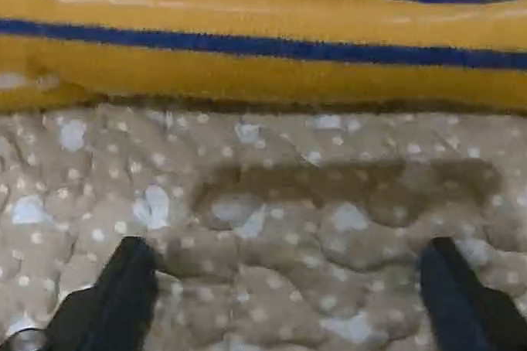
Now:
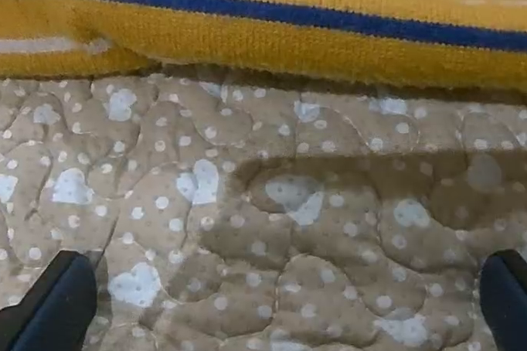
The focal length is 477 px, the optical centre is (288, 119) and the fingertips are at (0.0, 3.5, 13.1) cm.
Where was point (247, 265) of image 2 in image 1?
[199, 281]
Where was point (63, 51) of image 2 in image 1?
[15, 87]
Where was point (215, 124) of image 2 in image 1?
[162, 150]
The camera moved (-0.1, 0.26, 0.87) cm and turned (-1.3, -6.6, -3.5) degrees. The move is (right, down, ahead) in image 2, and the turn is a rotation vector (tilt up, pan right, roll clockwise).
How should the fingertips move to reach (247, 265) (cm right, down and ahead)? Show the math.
In image 1: (199, 281)
Lens distortion: small
Corrected for the turn = (199, 281) rotated by (1.3, 6.6, 3.5) degrees = (246, 263)
Shift in y = 263 - 265 = -2 px, too small to triangulate
Depth by eye ≈ 10.6 cm
Right of the camera ≈ -1.0 cm
Down from the camera ≈ 3.4 cm
Offset = (right, down, depth) - fingertips = (-1.0, 3.4, 10.6) - (0.0, 3.5, 13.1) = (-1.0, -0.1, -2.5) cm
Between the fingers? yes
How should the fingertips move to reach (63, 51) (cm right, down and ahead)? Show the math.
In image 1: (15, 87)
Lens distortion: too large to triangulate
Depth by eye ≈ 13.9 cm
Right of the camera ≈ -7.2 cm
Down from the camera ≈ -2.2 cm
Offset = (right, down, depth) - fingertips = (-7.2, -2.2, 13.9) - (0.0, 3.5, 13.1) = (-7.2, -5.7, 0.8) cm
Between the fingers? no
